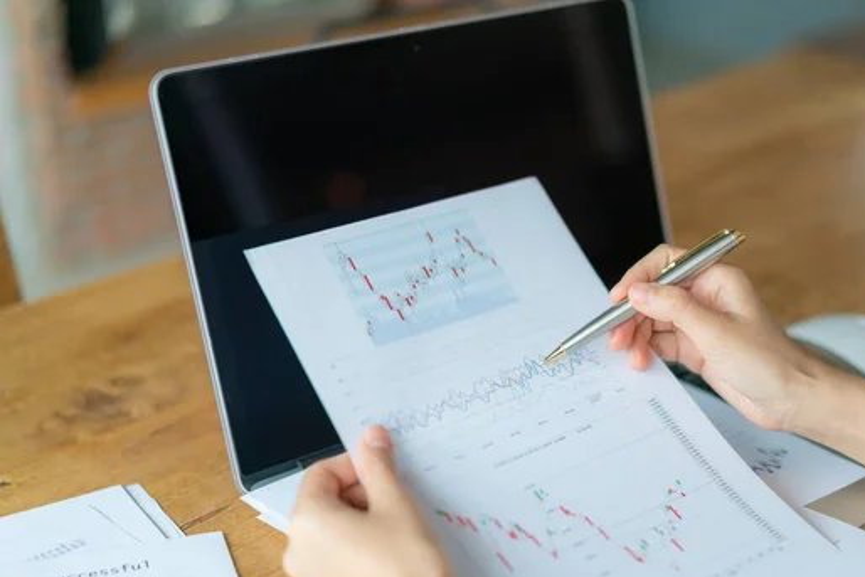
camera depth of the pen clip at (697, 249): 35.9 in
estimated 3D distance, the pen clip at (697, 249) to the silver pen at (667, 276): 0.9 in
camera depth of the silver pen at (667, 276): 36.1 in
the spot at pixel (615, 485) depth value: 32.9 in
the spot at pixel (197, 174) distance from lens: 35.2 in
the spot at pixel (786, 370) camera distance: 34.7 in
